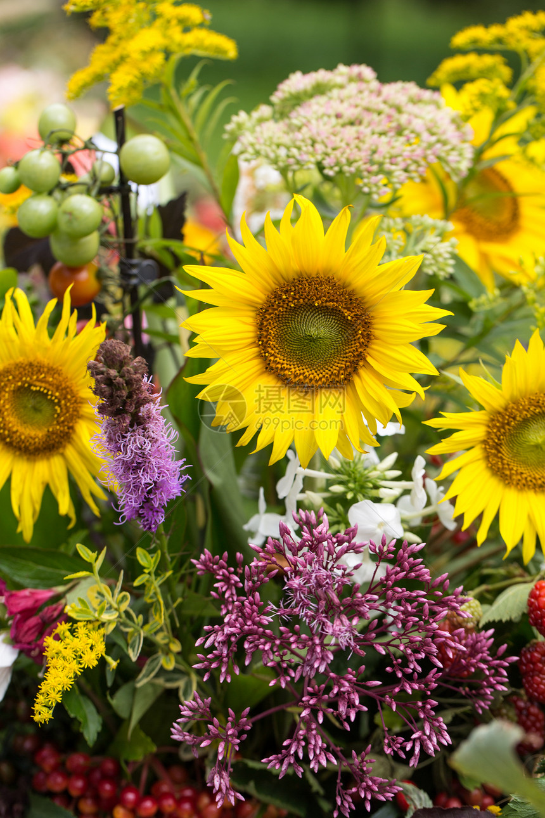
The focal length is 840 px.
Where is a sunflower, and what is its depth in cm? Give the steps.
Pixel: (310, 335)
Edges: (260, 448), (369, 220)
Apparent size = sqrt((369 - 260)^2 + (448 - 220)^2) = 253 px
Physical size ≈ 12.1 cm
Distance from the camera = focal length * physical size / apparent size = 840 * 12.1 / 253 = 40.2 cm
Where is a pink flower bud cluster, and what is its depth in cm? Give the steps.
Pixel: (353, 131)
Edges: (231, 118), (469, 138)
Apparent size = sqrt((469 - 231)^2 + (138 - 118)^2) = 239 px
Physical size ≈ 13.8 cm
Distance from the camera = focal length * physical size / apparent size = 840 * 13.8 / 239 = 48.5 cm
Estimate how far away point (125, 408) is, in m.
0.35
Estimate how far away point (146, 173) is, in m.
0.44
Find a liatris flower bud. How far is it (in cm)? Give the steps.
Pixel: (134, 437)
Edges: (109, 340), (155, 530)
Apparent size = sqrt((155 - 109)^2 + (530 - 340)^2) = 195 px
Physical size ≈ 8.3 cm
Distance from the camera = focal length * physical size / apparent size = 840 * 8.3 / 195 = 35.8 cm
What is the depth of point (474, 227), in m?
0.60
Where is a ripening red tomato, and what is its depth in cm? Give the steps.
Pixel: (78, 279)
Edges: (48, 276), (99, 288)
Apparent size = sqrt((99 - 48)^2 + (288 - 276)^2) = 52 px
Physical size ≈ 3.0 cm
Distance from the camera = focal length * physical size / apparent size = 840 * 3.0 / 52 = 48.5 cm
